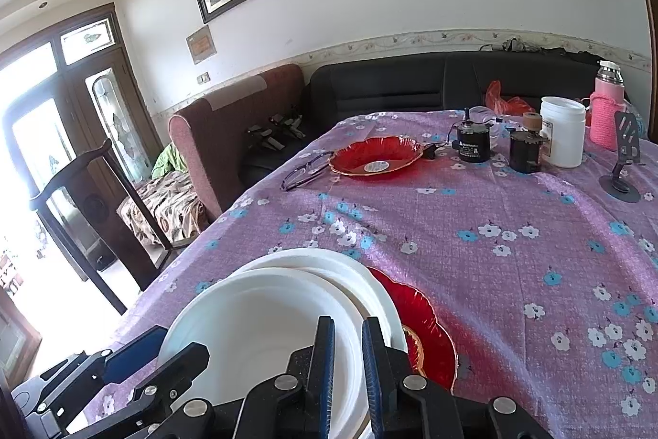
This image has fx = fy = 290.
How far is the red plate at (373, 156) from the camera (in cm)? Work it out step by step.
Real size ≈ 16.5 cm
Edge pixels: (329, 162), (423, 150)
Size in the image = √((423 − 329)² + (162 − 150)²) = 95 px
Distance from the camera = focal length × real size / size in the image = 290 × 16.5 / 95 = 50.4 cm
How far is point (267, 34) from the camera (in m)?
1.660
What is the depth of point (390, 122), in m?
0.683
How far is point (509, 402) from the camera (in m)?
0.064
